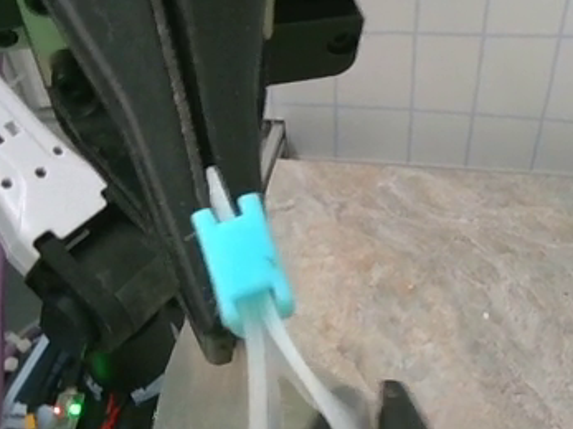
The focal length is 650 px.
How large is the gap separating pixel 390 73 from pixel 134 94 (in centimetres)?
57.3

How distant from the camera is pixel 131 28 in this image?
9.2 cm

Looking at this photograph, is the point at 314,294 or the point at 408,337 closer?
the point at 408,337

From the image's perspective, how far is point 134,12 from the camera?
9.2 centimetres

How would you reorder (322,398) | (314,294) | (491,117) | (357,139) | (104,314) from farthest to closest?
(357,139)
(491,117)
(314,294)
(104,314)
(322,398)

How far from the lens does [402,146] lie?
0.696 m

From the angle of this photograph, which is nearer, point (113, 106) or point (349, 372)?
point (113, 106)

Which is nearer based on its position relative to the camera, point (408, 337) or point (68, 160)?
point (68, 160)

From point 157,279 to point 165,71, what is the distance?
1.021 ft

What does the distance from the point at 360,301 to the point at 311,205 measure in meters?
0.124

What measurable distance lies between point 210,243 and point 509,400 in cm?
41.4

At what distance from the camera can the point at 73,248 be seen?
1.244ft

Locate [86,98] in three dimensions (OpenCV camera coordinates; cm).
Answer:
(-3.9, -2.3, 13.2)

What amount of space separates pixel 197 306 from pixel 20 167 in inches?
12.52

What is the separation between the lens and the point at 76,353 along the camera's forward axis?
401mm

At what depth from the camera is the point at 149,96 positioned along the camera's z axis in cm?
9.2

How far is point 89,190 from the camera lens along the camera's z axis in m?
0.394

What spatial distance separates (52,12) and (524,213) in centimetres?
54.6

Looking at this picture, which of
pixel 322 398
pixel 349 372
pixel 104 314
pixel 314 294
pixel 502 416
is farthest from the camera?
pixel 314 294

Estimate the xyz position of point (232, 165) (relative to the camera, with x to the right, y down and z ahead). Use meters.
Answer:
(-0.007, -0.007, 0.092)

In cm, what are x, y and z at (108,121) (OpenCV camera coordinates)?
(-3.5, -1.9, 13.1)

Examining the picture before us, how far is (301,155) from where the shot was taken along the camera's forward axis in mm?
731

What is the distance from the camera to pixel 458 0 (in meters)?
0.570
